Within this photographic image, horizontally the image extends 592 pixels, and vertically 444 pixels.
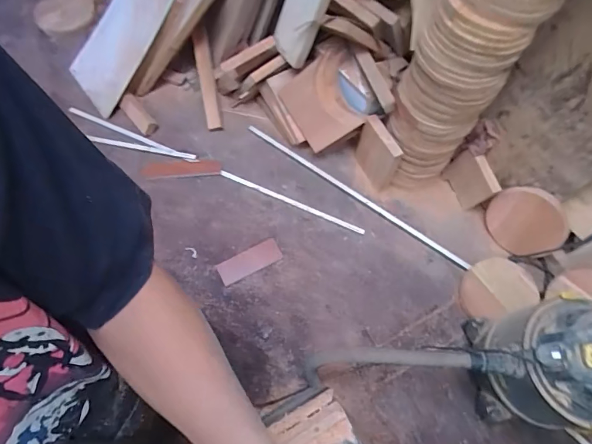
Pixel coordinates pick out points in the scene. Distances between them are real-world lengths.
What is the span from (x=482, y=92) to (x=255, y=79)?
754mm

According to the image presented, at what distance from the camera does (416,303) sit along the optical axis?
4.346 feet

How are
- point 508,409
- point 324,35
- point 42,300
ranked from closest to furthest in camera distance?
point 42,300
point 508,409
point 324,35

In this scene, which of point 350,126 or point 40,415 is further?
point 350,126

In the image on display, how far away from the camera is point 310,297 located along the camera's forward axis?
1.329 m

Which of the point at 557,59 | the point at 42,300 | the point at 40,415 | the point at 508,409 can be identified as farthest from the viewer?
the point at 557,59

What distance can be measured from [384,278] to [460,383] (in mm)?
389

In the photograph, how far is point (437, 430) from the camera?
1190 millimetres

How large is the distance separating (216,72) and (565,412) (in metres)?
1.529

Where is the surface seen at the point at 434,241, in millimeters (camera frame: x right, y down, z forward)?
(498, 68, 1453)

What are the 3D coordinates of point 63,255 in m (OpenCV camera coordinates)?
(-0.148, 0.022, 0.259)

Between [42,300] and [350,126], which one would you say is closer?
[42,300]

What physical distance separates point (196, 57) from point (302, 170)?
661 millimetres

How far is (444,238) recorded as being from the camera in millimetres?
1474

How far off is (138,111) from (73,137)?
149.2 centimetres

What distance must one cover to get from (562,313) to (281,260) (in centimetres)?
79.3

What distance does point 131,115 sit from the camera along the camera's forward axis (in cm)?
166.1

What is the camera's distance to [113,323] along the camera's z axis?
31.6 centimetres

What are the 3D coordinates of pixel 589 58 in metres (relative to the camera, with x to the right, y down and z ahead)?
(0.785, -0.437, 1.080)

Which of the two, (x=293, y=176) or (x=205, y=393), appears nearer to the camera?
(x=205, y=393)

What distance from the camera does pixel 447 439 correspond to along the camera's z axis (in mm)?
1186

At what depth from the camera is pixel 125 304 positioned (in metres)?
0.313

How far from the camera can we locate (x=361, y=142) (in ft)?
4.532
